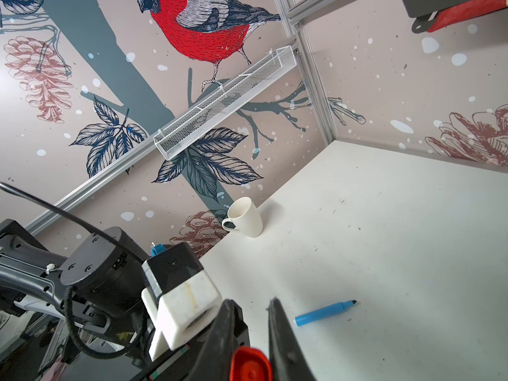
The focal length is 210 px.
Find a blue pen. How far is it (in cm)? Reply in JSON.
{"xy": [325, 311], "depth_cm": 40.4}
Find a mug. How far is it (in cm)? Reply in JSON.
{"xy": [244, 217], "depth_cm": 60.2}
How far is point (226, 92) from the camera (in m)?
0.618
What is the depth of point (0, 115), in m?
0.480
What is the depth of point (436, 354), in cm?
30.4
